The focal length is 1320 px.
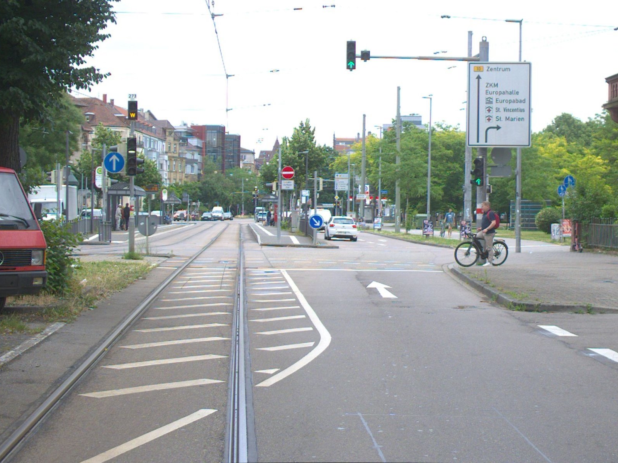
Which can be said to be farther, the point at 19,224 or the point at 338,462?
the point at 19,224

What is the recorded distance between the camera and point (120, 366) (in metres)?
12.6

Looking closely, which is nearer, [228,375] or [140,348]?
[228,375]

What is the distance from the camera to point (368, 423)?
941 centimetres

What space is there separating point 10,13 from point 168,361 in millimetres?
6908

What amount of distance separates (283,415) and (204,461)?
67.1 inches

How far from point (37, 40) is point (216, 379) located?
7490 millimetres

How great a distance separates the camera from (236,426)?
9.28 meters

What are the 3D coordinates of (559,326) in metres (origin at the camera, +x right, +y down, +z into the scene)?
(3.35, 1.27, 17.68)

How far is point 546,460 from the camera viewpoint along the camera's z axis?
8.14 metres

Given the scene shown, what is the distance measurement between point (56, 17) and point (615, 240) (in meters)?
30.4

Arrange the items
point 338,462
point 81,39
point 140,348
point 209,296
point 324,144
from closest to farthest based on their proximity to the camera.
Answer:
point 338,462, point 140,348, point 81,39, point 209,296, point 324,144

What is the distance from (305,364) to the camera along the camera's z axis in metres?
12.8

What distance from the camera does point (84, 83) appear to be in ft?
62.9

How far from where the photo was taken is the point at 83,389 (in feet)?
36.6

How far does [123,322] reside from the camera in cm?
1726

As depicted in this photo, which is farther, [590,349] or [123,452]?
[590,349]

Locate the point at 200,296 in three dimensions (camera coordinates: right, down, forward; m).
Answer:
(-1.83, 1.09, 22.29)

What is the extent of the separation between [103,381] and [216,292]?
39.2ft

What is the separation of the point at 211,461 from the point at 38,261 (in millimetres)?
8628

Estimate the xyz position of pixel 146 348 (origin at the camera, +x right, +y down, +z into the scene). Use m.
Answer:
(-1.74, 1.25, 14.22)

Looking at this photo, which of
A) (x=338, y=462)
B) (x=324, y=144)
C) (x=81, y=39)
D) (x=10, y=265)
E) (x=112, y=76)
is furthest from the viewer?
(x=324, y=144)

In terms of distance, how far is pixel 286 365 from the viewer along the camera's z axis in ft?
42.4
